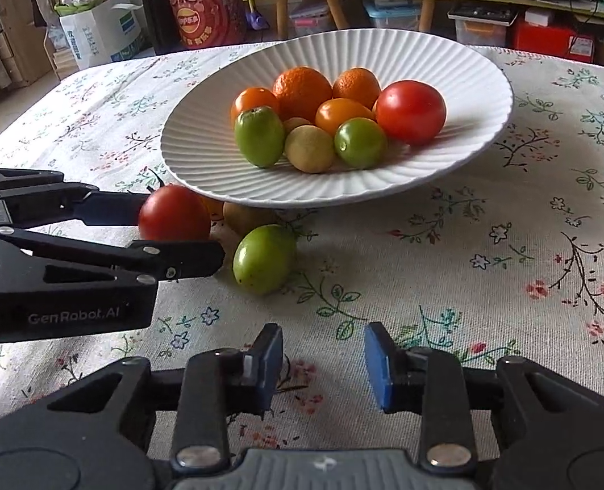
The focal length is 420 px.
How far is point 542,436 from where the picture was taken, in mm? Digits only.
55
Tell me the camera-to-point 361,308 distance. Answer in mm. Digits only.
179
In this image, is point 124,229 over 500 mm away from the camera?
No
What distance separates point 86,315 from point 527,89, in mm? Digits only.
321
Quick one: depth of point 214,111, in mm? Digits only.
274
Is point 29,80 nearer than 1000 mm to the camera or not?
No
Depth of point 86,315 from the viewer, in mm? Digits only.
123
